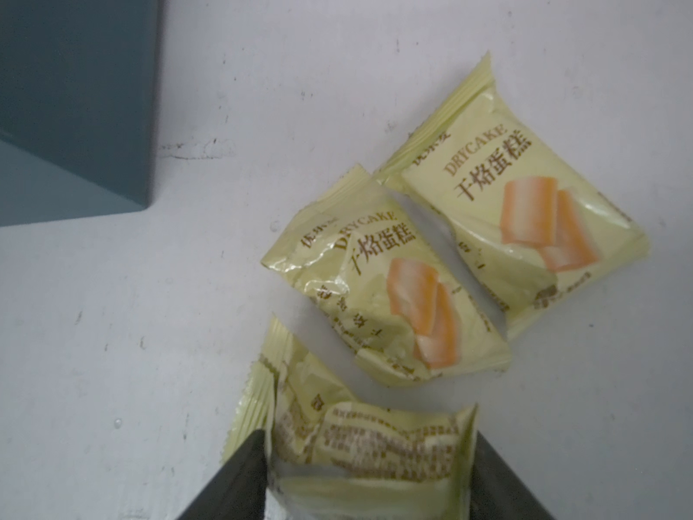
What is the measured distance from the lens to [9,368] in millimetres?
123

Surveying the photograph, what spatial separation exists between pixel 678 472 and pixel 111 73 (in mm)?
238

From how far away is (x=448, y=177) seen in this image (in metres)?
0.098

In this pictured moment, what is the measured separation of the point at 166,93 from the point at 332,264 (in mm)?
128

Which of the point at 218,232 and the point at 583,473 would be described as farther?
the point at 218,232

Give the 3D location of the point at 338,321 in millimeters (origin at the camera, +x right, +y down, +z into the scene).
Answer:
(-2, 18, 91)

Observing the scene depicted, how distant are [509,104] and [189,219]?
5.60 inches

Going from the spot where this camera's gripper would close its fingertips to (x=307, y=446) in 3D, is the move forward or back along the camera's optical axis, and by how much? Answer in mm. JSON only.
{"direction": "back", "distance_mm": 24}

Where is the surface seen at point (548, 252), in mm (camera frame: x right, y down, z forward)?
(60, -2, 89)

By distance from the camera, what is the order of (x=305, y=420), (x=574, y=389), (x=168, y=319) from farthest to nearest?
1. (x=168, y=319)
2. (x=574, y=389)
3. (x=305, y=420)

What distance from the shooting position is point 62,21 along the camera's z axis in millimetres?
99

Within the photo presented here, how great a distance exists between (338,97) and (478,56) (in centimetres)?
6.1

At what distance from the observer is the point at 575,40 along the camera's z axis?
0.124 m

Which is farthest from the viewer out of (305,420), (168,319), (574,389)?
(168,319)

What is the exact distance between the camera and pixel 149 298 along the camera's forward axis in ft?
0.399

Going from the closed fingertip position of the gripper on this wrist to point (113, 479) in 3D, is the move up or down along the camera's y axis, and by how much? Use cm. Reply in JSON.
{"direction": "down", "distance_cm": 2.4}

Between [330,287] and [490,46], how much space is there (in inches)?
4.73

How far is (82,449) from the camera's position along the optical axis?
11.1cm

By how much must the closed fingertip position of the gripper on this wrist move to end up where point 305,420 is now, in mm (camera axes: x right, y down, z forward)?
(-13, -16, -20)

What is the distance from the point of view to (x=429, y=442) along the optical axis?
67 millimetres

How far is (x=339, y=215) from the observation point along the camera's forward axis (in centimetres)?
9.8

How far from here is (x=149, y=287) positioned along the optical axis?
0.404ft

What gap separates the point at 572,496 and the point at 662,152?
0.117m

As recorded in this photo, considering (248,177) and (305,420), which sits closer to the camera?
(305,420)

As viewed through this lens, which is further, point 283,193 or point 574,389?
point 283,193

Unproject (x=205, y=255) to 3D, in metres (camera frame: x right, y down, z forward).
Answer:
(-0.061, -0.002, 0.123)

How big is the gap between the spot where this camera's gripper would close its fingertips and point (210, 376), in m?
0.059
